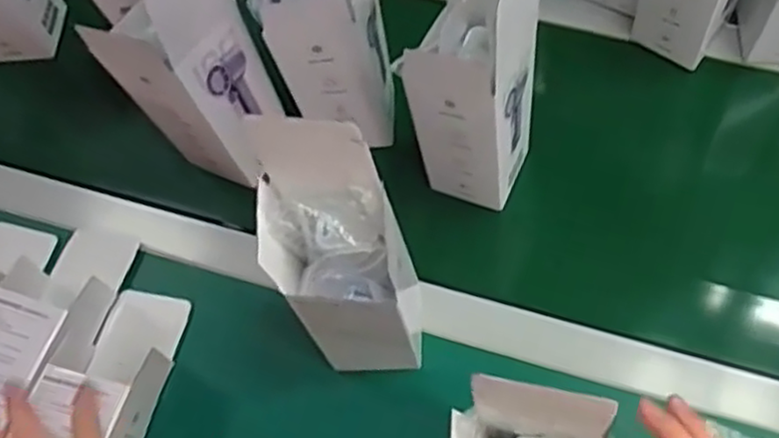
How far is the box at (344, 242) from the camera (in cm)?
48.5
